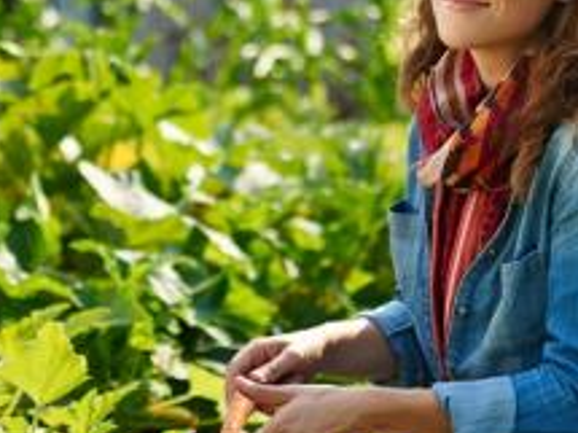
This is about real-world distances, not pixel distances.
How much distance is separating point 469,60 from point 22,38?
548 cm

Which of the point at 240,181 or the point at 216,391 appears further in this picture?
the point at 240,181

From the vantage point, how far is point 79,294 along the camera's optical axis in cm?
330

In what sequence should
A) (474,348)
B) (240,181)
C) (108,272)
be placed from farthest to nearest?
(240,181) → (108,272) → (474,348)

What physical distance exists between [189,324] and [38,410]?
37.0 inches

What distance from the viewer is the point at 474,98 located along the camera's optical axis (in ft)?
7.86

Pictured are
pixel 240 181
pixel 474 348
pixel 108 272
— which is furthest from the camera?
pixel 240 181

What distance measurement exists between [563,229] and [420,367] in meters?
0.42

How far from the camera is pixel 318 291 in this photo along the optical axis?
4.02m

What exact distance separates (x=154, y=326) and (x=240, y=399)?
3.78 ft

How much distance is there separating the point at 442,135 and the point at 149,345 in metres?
0.91

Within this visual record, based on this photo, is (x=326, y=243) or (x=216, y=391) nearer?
(x=216, y=391)

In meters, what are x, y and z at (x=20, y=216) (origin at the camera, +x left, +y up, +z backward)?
(0.49, 0.00, -3.55)

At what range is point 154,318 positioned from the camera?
340 centimetres

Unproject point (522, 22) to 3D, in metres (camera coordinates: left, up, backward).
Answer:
(-0.27, 0.22, -2.30)

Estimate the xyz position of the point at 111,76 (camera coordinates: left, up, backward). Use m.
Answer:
(0.39, 0.31, -4.31)

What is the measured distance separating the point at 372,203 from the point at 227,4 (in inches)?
177

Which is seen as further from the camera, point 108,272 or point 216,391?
point 108,272

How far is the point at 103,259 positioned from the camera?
11.7 ft

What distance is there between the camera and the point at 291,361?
91.3 inches

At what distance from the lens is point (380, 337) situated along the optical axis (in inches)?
98.8

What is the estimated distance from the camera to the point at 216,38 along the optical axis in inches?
341

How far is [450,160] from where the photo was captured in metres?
2.33
